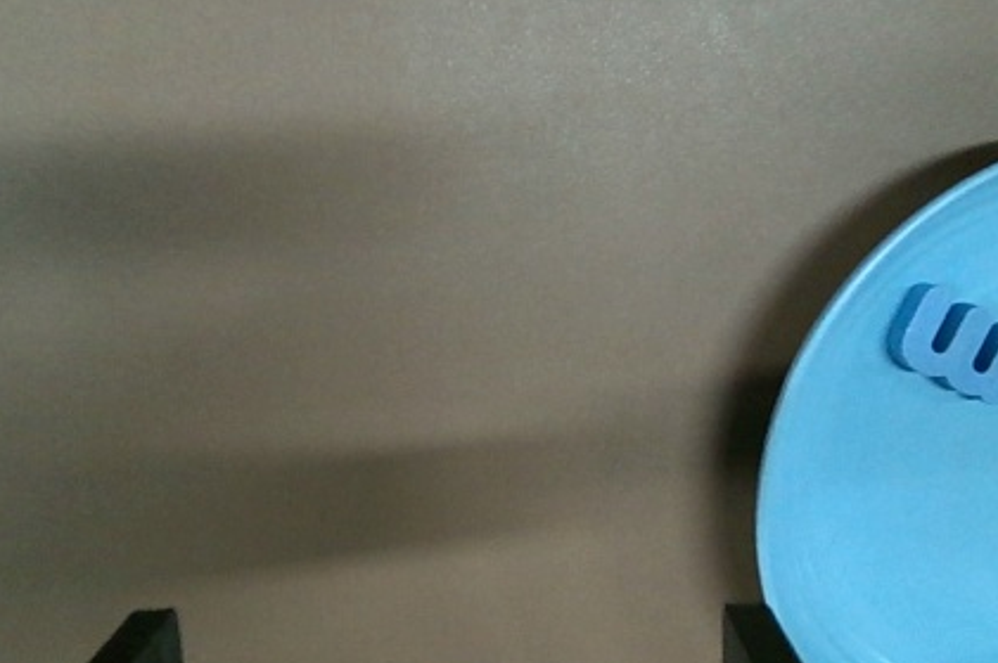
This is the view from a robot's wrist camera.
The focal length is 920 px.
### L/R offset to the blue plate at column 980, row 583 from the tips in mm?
right 152

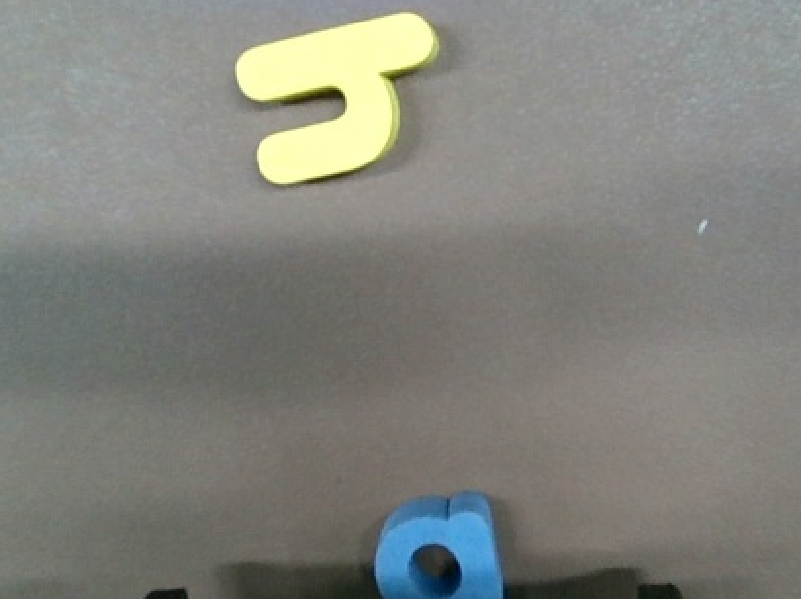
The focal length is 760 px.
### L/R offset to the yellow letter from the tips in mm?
left 8

